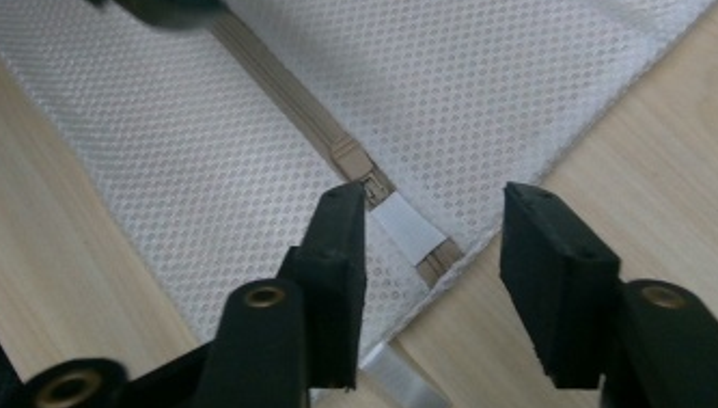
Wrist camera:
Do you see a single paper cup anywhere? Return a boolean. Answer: False
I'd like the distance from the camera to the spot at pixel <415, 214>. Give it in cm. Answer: Around 16.2 cm
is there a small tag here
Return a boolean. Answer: True
